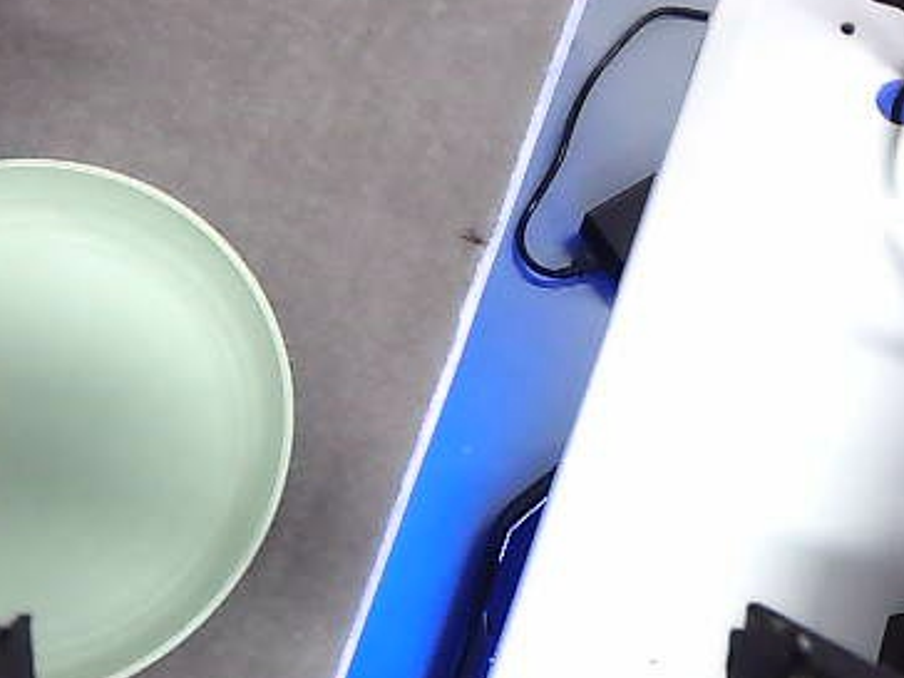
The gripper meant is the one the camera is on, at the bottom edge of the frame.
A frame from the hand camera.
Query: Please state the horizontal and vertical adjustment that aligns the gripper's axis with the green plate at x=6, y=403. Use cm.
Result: 14.2 cm to the left, 7.1 cm down
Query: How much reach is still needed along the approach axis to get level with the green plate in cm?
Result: 28.3 cm
